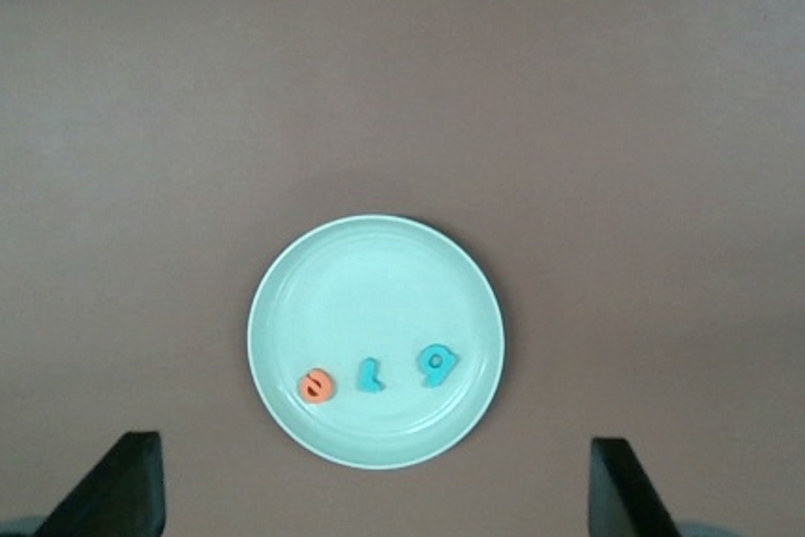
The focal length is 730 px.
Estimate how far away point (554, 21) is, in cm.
56.2
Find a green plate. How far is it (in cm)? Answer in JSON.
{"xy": [378, 282], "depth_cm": 57.7}
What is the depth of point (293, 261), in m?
0.568
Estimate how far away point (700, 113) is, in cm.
55.9
